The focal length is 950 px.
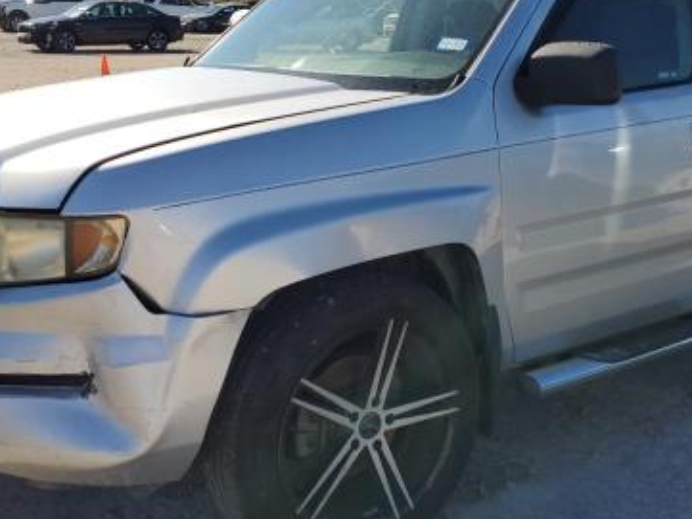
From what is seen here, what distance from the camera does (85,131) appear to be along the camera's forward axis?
2683mm

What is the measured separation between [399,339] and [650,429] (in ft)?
4.88

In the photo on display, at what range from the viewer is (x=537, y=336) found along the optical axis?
10.5ft

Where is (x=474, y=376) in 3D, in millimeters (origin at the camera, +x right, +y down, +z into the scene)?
(405, 368, 2973)

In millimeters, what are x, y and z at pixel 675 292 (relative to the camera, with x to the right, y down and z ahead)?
(1273, 127, 3582)

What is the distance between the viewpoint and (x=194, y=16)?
41.1 meters

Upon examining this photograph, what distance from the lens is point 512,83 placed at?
2.96m

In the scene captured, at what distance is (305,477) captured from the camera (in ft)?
9.10

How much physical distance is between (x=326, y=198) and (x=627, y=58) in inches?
56.0

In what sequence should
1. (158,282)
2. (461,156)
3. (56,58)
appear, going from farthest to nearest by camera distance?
1. (56,58)
2. (461,156)
3. (158,282)

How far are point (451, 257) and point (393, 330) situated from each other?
33 centimetres

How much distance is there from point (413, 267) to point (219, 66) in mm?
1353

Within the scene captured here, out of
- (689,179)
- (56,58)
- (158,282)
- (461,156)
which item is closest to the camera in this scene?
(158,282)

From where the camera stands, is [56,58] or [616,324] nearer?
[616,324]

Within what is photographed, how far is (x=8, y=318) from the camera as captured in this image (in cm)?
241

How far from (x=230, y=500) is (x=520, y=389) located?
1069 millimetres

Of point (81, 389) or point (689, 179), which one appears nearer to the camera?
point (81, 389)

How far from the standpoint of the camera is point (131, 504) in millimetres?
3297

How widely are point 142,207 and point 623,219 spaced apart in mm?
1708

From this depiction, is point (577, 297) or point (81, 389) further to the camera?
point (577, 297)

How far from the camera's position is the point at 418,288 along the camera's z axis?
279 centimetres

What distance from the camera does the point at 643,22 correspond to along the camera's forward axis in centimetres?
342

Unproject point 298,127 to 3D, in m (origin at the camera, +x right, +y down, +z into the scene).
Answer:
(-0.13, -0.36, 2.59)
